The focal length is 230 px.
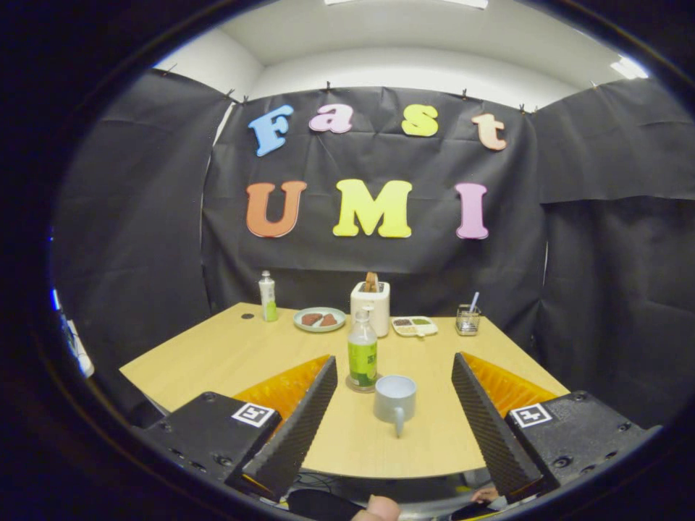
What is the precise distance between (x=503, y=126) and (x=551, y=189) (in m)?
0.484

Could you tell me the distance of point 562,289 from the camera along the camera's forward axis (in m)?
0.725

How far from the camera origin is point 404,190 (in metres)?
0.977

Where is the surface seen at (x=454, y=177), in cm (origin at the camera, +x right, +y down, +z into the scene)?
(47.1, -44.5, 92.7)

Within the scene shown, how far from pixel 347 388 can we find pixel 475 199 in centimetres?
98.9

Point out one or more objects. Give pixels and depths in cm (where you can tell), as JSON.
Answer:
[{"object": "wooden table", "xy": [211, 354], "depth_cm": 52.0}, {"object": "clear bottle", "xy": [362, 349]}, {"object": "round coaster", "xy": [352, 385], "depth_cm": 44.4}, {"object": "grey cup", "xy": [394, 396], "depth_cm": 31.1}, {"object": "small green-and-white bottle", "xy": [268, 297], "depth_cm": 83.3}, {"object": "straw", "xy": [475, 299], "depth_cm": 74.6}]

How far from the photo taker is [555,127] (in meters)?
0.620

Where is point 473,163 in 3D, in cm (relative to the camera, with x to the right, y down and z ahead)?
(57.4, -54.8, 90.6)

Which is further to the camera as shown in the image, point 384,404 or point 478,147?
point 478,147

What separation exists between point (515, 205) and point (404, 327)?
850 mm

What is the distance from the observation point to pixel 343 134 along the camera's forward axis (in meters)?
0.989

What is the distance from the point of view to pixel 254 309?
3.205 feet

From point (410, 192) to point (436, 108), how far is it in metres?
0.595

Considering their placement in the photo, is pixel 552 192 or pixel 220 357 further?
pixel 552 192

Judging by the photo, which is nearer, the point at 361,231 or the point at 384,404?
the point at 384,404

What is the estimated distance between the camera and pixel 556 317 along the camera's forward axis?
73.6 cm

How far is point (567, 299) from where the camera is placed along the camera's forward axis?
68.5 cm

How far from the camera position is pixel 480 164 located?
2.963 feet
